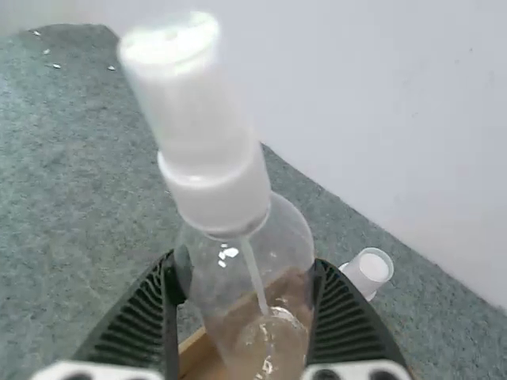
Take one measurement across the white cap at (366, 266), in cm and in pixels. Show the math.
Real size ≈ 1.8 cm
Edge pixels: (357, 255), (383, 284)
Apparent size = sqrt((383 - 357)^2 + (284 - 255)^2) = 39 px
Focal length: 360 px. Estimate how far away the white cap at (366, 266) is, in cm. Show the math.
Distance = focal length * real size / apparent size = 360 * 1.8 / 39 = 16.6 cm
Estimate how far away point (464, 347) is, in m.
0.320
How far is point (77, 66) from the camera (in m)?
0.482
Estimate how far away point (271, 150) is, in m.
0.450
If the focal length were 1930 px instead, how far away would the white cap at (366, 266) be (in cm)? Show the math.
Distance = focal length * real size / apparent size = 1930 * 1.8 / 39 = 89.1 cm
